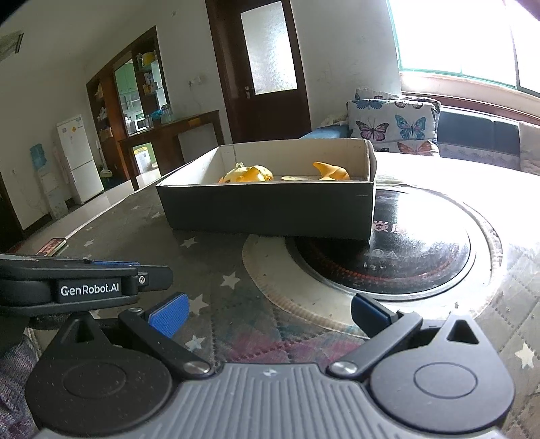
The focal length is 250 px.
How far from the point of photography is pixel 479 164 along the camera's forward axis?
0.417 m

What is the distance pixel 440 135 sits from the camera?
1.348 m

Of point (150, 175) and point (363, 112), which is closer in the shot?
point (363, 112)

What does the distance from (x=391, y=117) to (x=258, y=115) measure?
142.8 centimetres

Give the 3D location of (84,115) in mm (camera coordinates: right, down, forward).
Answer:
(-3252, -2064, 3128)

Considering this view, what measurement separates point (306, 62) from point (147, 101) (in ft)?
7.521

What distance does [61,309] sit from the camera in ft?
0.232

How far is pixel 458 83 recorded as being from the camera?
1.494m

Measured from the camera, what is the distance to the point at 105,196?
330.8cm

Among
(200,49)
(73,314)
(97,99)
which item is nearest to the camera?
(73,314)

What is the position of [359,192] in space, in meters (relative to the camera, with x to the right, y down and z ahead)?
(0.087, -0.041, 0.234)

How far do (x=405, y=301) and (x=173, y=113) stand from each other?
9.835ft

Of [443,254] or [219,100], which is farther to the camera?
[219,100]

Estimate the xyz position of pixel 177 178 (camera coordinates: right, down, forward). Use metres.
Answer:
(-0.141, -0.085, 0.359)

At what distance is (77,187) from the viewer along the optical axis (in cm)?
305.2

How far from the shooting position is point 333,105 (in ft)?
5.872

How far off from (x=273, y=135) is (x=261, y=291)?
2383mm

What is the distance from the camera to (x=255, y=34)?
1.931 meters

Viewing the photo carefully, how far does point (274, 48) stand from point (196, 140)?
134.0cm

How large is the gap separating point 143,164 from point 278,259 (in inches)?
161.04

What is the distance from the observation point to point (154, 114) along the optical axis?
2329mm

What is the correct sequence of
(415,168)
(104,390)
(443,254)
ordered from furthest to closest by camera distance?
(415,168), (443,254), (104,390)

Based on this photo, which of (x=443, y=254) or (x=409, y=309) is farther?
(x=443, y=254)
